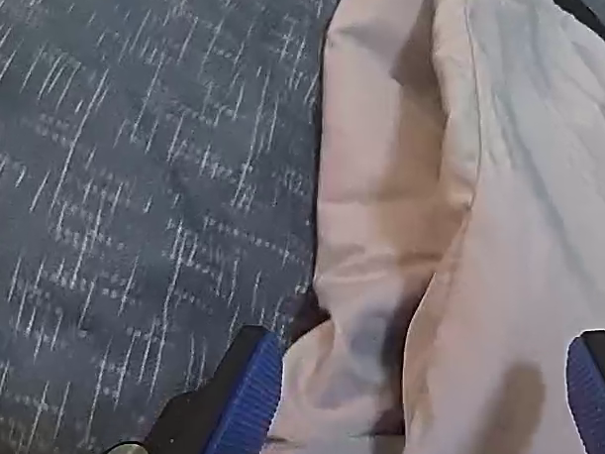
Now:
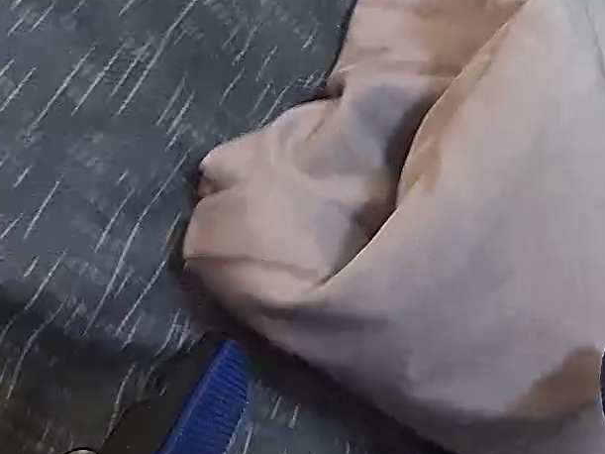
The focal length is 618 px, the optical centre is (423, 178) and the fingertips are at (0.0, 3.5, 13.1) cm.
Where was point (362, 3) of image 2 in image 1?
[323, 197]
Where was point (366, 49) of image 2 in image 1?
[339, 250]
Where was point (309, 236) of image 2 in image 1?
out of view
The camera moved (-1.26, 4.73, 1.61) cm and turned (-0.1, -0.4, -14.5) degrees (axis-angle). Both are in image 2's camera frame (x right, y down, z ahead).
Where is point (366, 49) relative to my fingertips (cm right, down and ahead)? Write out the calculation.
Match in image 1: (339, 250)
Lens distortion: small
With the camera's turn undone = (339, 250) rotated by (0.1, 0.4, 14.5) degrees = (328, 226)
Parallax in y = 226 − 49 = 177 px
Pixels from centre = 226 − 178 = 48 px
Depth = (focal length × move down − pixels from centre × move ahead) / parallax = (618 × 4.73 − 48 × 1.61) / 177 = (2923.14 − 77.28) / 177 = 2845.86 / 177 = 16.1 cm
Right of the camera = (x − centre x) × depth / focal length = (366 − 423) × 16.1 / 618 = -1.5 cm
Down from the camera = (y − centre y) × depth / focal length = (49 − 178) × 16.1 / 618 = -3.4 cm
From the fingertips = (right, down, depth) − fingertips = (-1.5, -3.4, 16.1) − (0.0, 3.5, 13.1) = (-1.5, -6.9, 3.0) cm
Between the fingers? no
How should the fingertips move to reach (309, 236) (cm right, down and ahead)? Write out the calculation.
Match in image 1: out of view, so can't triangulate
Depth by eye ≈ 11.9 cm
Right of the camera = (x − centre x) × depth / focal length = (309 − 423) × 11.9 / 618 = -2.2 cm
Down from the camera = (y − centre y) × depth / focal length = (236 − 178) × 11.9 / 618 = 1.1 cm
From the fingertips = (right, down, depth) − fingertips = (-2.2, 1.1, 11.9) − (0.0, 3.5, 13.1) = (-2.2, -2.4, -1.2) cm
Between the fingers? no
